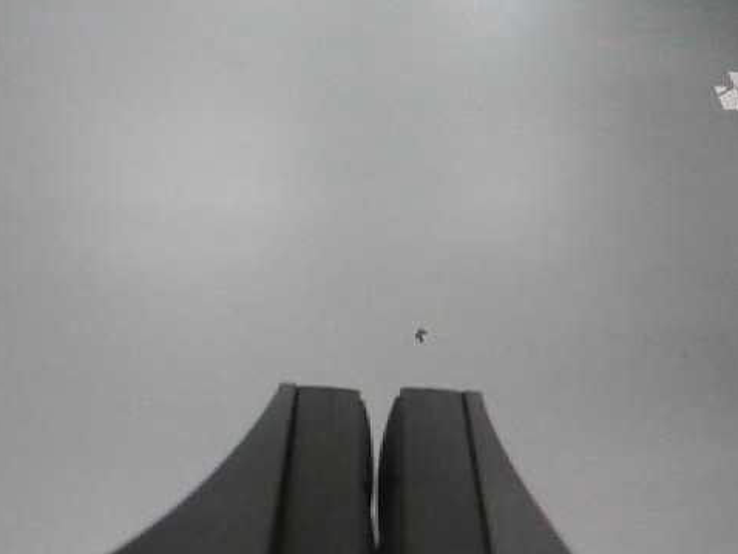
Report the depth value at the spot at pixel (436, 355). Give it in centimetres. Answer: 118.7
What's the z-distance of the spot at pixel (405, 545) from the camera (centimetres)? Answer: 8.8
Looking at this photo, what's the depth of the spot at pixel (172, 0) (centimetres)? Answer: 164.7
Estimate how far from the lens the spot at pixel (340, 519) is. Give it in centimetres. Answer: 9.4
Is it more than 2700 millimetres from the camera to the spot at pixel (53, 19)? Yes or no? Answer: No
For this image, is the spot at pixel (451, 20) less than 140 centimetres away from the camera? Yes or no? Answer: No
